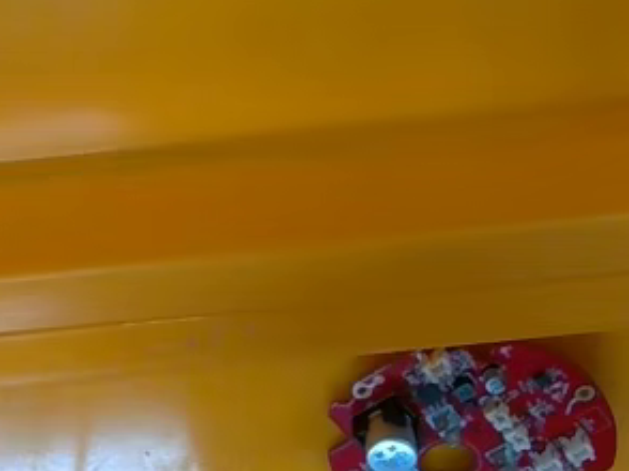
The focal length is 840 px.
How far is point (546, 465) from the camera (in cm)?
26.9
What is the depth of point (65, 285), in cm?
19.1
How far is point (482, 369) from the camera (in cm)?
26.2
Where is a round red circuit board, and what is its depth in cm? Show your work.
Location: (514, 420)
Edges: (332, 464), (615, 436)
Size in pixels = sqrt((615 - 332)**2 + (464 - 436)**2) = 284 px
Real size ~ 9.1 cm
Depth = focal length * real size / size in pixels = 840 * 9.1 / 284 = 26.9 cm
